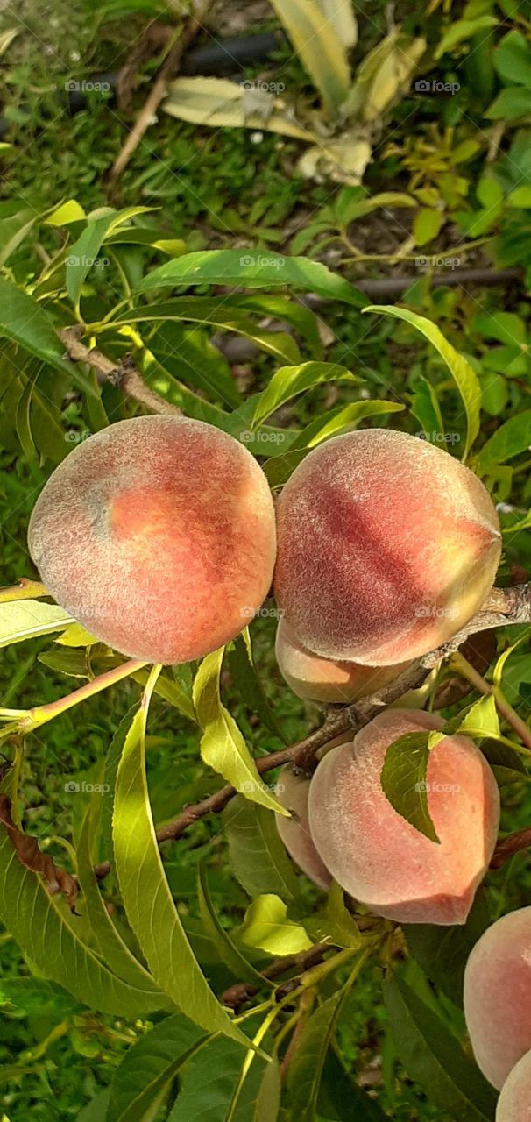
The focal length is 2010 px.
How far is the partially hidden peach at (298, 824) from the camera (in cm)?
61.3
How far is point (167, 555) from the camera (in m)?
0.496
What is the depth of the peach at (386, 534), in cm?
50.7
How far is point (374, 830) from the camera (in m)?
0.552
